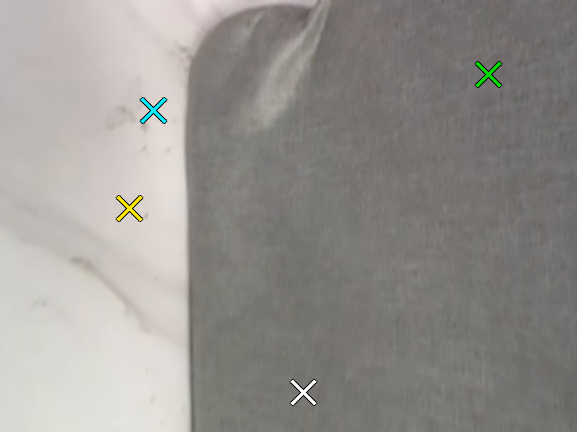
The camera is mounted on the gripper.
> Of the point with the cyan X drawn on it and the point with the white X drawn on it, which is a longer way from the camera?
the point with the cyan X drawn on it
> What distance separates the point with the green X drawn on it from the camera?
about 17.0 centimeters
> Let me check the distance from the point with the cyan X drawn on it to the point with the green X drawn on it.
about 15.9 centimeters
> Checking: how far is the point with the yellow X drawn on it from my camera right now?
about 26.4 centimeters
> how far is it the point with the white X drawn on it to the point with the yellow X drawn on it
about 10.6 centimeters
